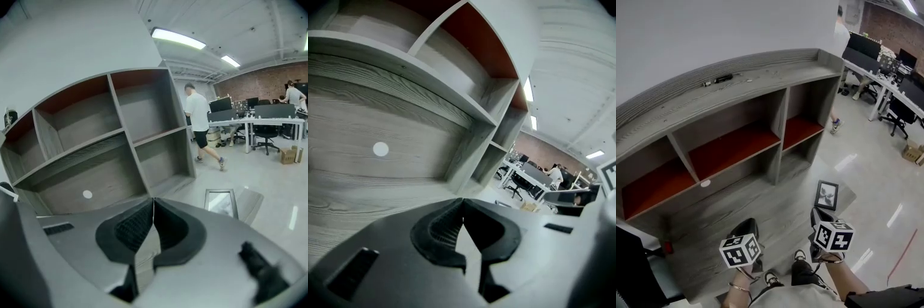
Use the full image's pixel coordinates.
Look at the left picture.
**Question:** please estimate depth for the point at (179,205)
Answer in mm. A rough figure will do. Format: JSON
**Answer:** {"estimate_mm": 84}

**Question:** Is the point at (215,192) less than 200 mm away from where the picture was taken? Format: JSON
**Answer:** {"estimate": false}

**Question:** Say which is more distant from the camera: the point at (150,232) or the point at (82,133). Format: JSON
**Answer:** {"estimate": "point at (82,133)"}

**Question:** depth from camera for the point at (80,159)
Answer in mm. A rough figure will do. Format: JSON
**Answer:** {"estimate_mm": 342}

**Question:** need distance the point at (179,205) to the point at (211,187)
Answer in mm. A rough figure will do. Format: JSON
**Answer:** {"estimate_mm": 364}

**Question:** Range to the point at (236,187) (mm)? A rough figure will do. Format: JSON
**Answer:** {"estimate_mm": 288}

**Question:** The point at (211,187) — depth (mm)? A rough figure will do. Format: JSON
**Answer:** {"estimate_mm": 349}

